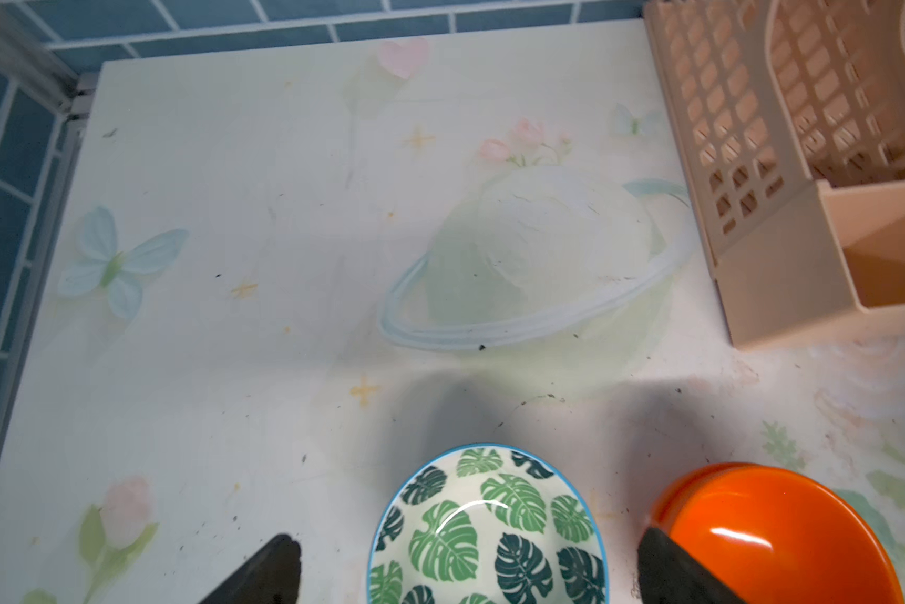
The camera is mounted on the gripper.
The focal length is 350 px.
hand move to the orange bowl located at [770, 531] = Right by 186 mm, then down by 112 mm, then forward by 78 mm
